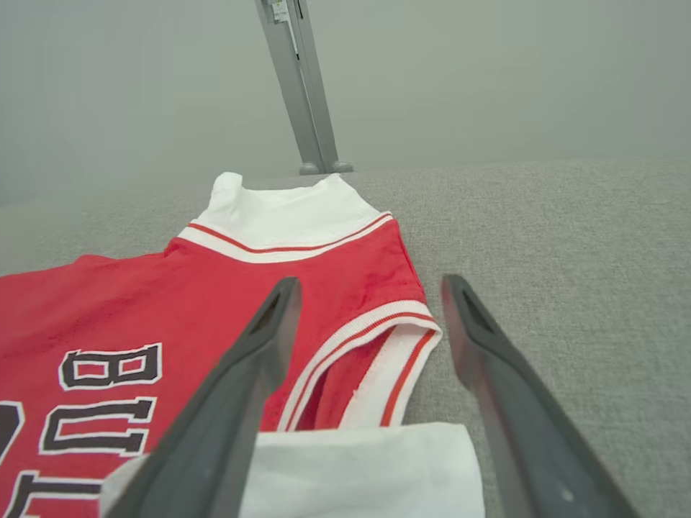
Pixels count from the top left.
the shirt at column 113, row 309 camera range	23.4 centimetres
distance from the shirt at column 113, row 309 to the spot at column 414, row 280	19.5 centimetres
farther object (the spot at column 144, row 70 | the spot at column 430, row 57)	the spot at column 144, row 70
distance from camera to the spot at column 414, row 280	19.7 centimetres
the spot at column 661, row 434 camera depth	12.8 centimetres
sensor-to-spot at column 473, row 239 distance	23.1 centimetres
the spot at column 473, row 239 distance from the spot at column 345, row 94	45.1 centimetres
